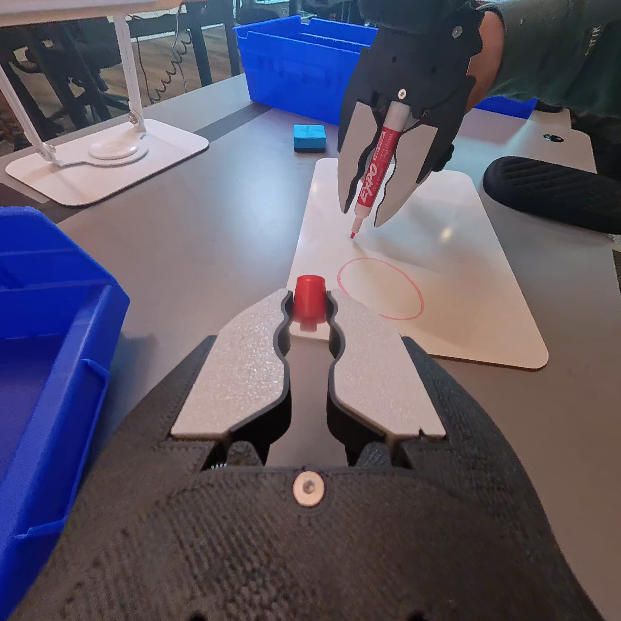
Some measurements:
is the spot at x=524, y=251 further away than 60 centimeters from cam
no
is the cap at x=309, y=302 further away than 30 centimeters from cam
no
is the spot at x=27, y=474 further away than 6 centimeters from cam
yes
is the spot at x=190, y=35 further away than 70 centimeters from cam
yes
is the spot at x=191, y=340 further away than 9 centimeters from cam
yes
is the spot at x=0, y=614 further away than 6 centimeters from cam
yes
